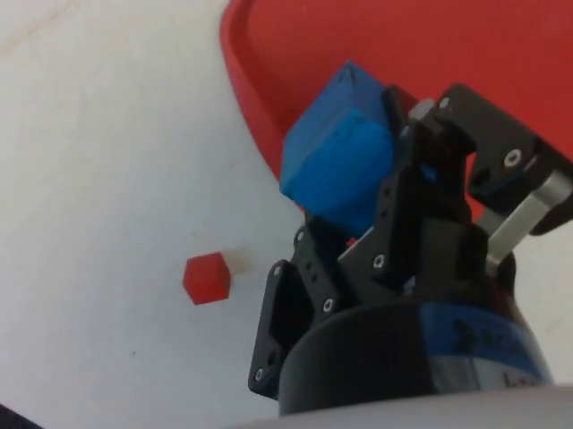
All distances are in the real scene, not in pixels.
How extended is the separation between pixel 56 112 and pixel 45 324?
0.749 ft

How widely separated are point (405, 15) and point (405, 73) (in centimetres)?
3.7

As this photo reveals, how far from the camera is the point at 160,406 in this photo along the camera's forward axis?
0.593 m

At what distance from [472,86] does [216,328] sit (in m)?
0.309

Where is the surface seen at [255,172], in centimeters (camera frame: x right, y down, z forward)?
(-2.4, -3.9, 40.5)

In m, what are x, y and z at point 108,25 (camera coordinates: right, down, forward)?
(-0.111, -0.123, 0.338)

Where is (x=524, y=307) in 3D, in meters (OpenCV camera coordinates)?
(0.214, 0.076, 0.497)

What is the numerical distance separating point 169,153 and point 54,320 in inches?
8.71

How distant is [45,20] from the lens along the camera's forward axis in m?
0.336

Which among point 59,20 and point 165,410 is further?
point 165,410

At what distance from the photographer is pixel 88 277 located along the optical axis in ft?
1.550

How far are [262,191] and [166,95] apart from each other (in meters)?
0.101

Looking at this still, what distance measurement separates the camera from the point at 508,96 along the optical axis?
0.364 meters

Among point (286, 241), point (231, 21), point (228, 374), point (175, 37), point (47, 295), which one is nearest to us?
point (231, 21)

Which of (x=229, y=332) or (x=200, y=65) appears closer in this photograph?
(x=200, y=65)

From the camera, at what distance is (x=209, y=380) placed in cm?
56.5

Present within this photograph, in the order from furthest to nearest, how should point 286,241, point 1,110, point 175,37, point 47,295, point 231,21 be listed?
point 47,295, point 286,241, point 1,110, point 175,37, point 231,21

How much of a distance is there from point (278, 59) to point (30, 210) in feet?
0.753

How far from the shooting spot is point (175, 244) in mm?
449

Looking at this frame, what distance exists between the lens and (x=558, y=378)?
1.854 feet

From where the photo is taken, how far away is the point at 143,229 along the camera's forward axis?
0.439 meters

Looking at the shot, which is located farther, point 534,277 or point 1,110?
point 534,277

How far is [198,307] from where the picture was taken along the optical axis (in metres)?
0.497
